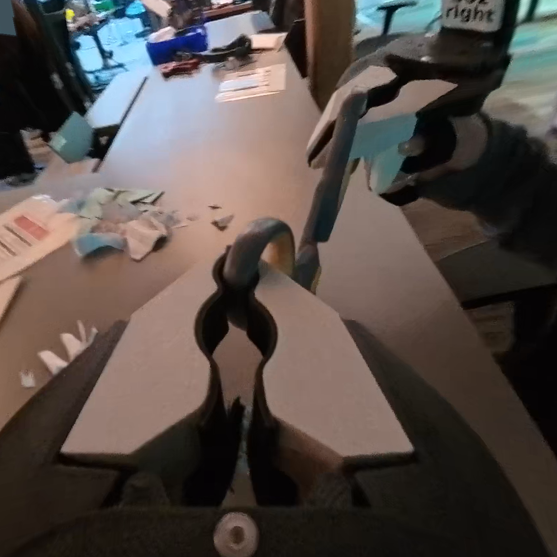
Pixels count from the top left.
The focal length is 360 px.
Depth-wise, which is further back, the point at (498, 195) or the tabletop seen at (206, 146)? the tabletop seen at (206, 146)
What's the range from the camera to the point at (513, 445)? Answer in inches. 10.6 inches
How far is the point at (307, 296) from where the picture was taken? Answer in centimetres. 10.7 centimetres
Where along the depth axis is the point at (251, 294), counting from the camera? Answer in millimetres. 115 millimetres
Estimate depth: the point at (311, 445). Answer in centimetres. 6.6 centimetres
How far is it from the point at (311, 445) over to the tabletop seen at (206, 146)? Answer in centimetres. 76.3 centimetres
